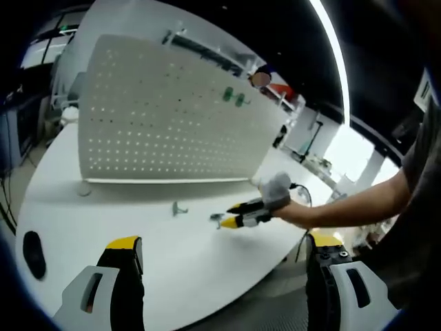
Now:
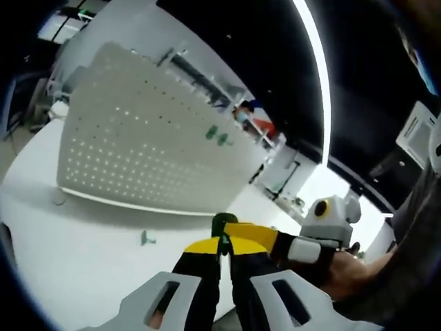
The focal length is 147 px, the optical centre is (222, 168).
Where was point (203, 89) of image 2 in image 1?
[212, 62]
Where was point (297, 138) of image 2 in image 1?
[316, 99]
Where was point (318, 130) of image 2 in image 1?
[336, 90]
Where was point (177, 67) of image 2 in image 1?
[180, 47]
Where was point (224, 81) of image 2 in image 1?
[231, 51]
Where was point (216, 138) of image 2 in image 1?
[234, 100]
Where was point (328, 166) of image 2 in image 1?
[351, 126]
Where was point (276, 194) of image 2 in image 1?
[303, 157]
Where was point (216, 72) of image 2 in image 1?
[220, 44]
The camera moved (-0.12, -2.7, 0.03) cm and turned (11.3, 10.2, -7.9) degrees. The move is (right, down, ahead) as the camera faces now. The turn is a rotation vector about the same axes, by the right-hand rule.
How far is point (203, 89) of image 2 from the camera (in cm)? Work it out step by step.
In image 1: (212, 62)
Lens distortion: too large to triangulate
Estimated depth ~ 272.6 cm
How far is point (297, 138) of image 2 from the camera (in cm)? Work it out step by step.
In image 1: (316, 99)
Lens distortion: too large to triangulate
Estimated depth ~ 481.6 cm
